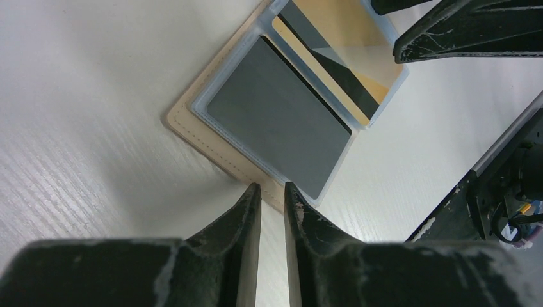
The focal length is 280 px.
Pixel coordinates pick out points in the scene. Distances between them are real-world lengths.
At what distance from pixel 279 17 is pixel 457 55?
9.6cm

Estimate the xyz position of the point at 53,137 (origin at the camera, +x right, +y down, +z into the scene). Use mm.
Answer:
(-91, -7, 112)

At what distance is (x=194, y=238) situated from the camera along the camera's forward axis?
77 mm

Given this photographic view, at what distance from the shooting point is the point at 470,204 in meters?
0.273

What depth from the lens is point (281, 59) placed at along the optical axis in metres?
0.152

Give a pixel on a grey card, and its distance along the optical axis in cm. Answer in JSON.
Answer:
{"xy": [275, 121], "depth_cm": 15.3}

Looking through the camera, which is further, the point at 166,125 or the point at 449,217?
the point at 449,217

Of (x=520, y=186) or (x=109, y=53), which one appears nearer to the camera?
(x=109, y=53)

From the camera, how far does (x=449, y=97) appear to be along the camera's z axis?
0.250 m

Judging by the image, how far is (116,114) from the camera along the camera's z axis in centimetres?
12.2

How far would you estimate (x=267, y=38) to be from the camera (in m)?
0.148

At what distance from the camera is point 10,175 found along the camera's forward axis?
4.19 inches

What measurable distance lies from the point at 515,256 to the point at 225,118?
400 millimetres

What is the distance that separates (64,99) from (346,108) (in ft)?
0.483

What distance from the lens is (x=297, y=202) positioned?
0.110 meters

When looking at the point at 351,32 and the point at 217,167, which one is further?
the point at 351,32

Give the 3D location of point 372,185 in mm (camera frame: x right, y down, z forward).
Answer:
(72, 23, 206)

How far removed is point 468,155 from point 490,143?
0.149 feet
